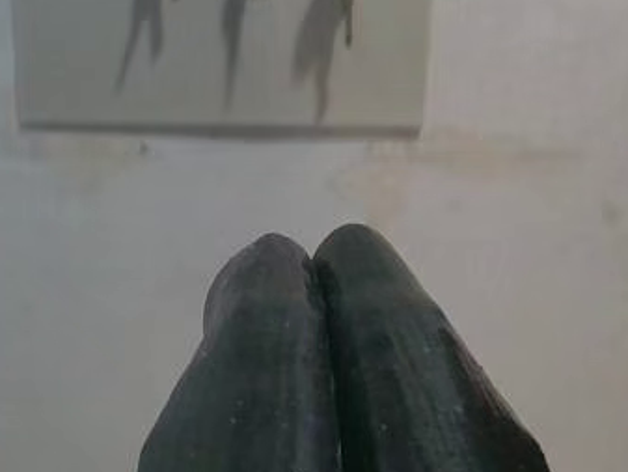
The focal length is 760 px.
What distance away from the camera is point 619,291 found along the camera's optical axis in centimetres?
64.2

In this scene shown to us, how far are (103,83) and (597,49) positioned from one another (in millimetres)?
370

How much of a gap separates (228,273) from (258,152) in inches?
19.50

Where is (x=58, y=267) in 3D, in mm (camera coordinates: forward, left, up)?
(600, 208, -26)

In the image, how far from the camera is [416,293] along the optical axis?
0.259ft

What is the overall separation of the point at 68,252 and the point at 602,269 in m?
0.43

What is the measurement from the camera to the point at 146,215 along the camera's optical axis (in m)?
0.59

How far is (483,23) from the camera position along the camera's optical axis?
56.3cm

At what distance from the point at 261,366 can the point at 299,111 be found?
1.676 ft

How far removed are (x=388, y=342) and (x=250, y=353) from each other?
13mm

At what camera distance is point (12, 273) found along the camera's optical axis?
0.60 meters

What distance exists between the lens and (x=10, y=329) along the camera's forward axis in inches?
24.14

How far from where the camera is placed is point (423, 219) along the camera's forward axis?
23.80 inches

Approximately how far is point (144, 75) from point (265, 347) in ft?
1.69

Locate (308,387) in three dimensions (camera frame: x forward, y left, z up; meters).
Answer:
(0.065, 0.001, -0.013)

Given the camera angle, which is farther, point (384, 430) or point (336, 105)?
point (336, 105)

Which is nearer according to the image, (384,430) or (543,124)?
(384,430)

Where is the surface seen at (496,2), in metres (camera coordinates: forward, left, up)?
(0.560, -0.131, 0.169)

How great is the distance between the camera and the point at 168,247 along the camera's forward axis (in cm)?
59.8

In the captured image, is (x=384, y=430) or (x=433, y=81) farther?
(x=433, y=81)

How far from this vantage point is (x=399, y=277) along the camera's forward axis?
3.22 inches
